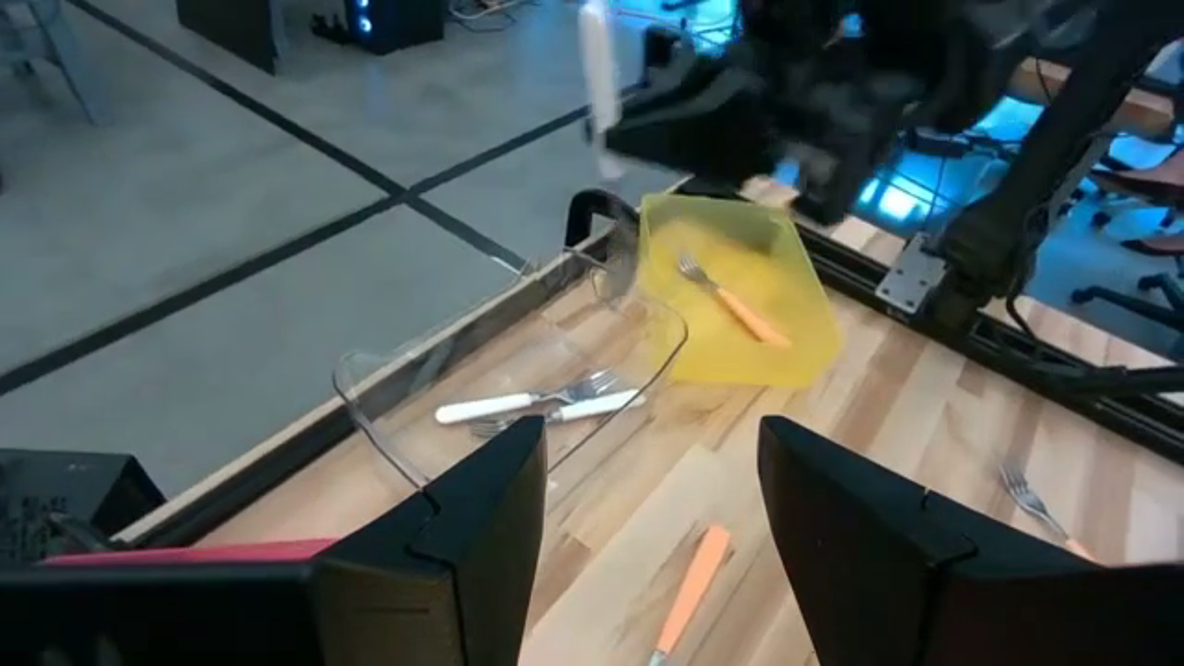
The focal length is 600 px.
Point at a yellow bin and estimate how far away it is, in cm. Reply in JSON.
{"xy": [733, 234], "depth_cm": 78.4}
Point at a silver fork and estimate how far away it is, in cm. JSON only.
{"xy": [626, 396], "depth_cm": 57.8}
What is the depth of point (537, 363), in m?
0.60
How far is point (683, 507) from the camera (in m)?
0.51
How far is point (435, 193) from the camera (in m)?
2.29
